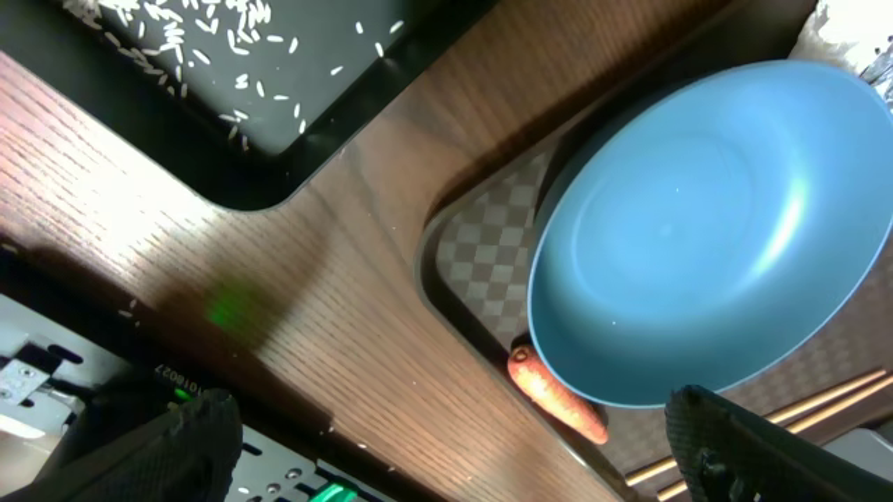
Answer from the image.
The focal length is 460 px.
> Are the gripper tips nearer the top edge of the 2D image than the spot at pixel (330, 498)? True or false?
true
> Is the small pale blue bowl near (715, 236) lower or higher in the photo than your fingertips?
higher
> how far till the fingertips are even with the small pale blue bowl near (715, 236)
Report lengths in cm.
around 18.1 cm
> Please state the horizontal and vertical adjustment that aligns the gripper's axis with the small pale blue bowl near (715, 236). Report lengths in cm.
16.3 cm to the right / 4.0 cm down
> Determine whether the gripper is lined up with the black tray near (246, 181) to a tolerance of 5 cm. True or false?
false
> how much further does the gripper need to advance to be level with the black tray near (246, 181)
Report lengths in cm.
around 12.0 cm
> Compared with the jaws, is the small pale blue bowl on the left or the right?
right
